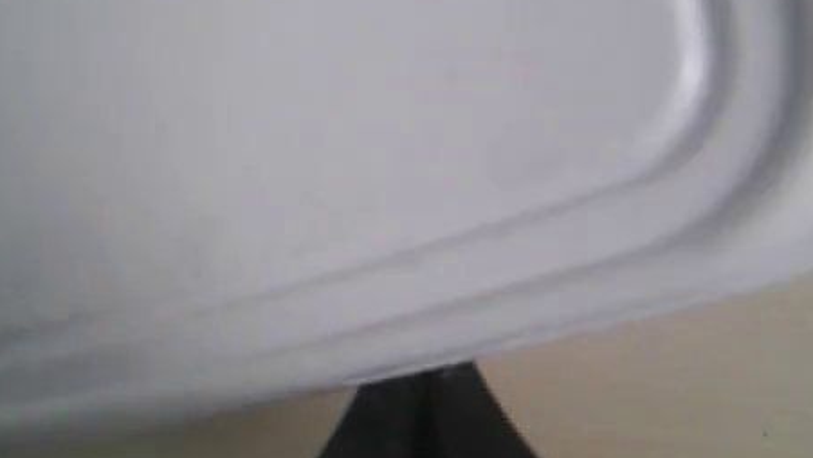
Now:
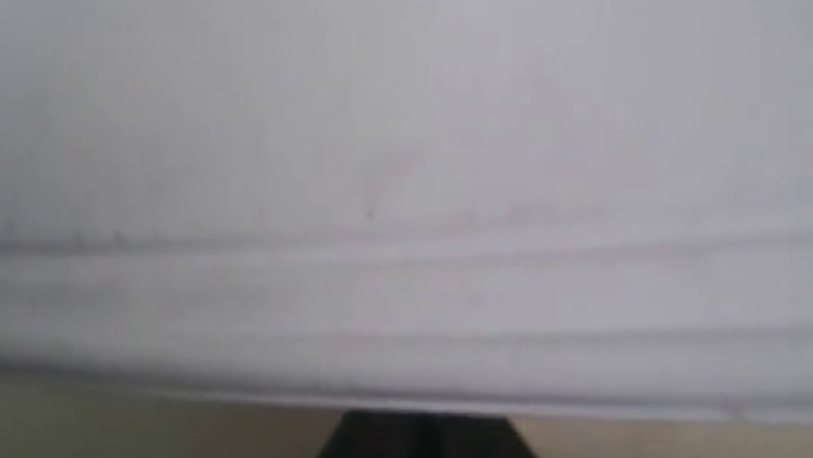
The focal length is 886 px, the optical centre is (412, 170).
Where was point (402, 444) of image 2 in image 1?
on the gripper
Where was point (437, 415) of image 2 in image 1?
on the gripper
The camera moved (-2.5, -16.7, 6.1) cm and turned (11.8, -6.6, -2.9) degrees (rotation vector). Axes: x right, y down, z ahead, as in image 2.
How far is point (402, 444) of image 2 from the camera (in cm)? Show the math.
Match in image 1: it moves with the camera, so can't triangulate
Depth ≈ 9.2 cm
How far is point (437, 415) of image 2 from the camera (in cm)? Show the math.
Match in image 1: it moves with the camera, so can't triangulate
Depth ≈ 10.0 cm
